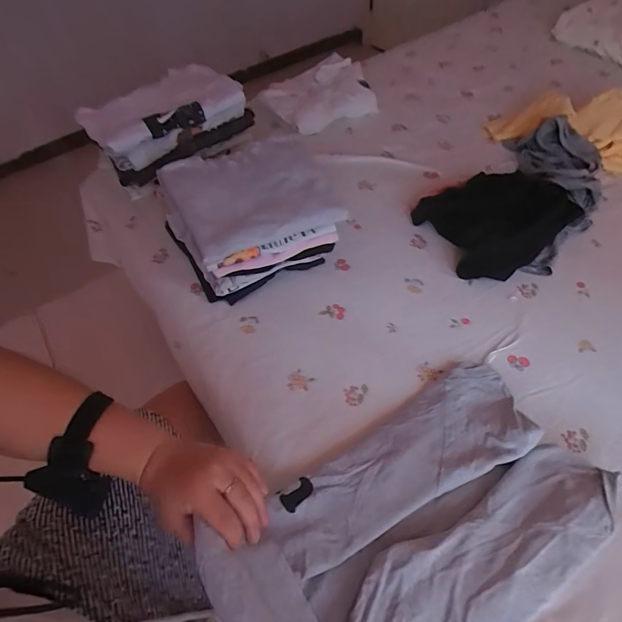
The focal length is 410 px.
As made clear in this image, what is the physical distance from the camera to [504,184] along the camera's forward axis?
746 millimetres

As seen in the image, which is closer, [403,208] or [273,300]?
[273,300]

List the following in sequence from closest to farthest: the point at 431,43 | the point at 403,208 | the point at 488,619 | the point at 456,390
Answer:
the point at 488,619
the point at 456,390
the point at 403,208
the point at 431,43

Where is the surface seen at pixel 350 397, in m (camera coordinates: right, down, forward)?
(0.054, 0.116, 0.548)

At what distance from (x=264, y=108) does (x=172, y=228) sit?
43.7cm

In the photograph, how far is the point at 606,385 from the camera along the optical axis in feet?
1.79

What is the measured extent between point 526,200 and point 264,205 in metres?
0.47

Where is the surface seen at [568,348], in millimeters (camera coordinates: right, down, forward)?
(372, 54, 586)

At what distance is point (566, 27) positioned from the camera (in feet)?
3.59

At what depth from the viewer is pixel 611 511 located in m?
0.42

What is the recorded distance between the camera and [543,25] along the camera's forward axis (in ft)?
3.90

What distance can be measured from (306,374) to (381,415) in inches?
4.59

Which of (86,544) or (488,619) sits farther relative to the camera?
(86,544)

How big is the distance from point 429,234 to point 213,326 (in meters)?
0.41

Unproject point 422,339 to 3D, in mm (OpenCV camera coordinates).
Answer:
(166, 43, 605)

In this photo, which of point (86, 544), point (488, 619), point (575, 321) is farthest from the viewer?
point (575, 321)

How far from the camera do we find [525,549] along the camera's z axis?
41.0cm

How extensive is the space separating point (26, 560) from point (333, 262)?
21.23 inches

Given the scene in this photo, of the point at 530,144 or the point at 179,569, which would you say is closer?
the point at 179,569

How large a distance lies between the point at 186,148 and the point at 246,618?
2.481ft

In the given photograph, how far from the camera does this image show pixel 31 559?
39.9 centimetres

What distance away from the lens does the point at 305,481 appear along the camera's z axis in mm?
468

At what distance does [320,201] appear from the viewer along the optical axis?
2.070ft
